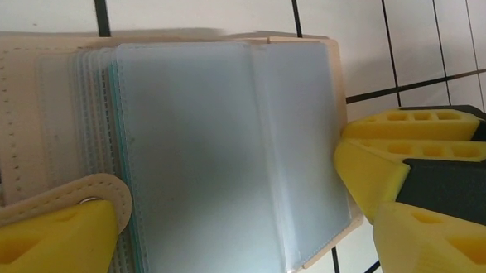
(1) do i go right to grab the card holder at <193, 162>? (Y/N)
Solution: N
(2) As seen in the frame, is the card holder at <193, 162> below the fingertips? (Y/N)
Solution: N
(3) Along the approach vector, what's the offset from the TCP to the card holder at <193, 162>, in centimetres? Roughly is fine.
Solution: about 2 cm
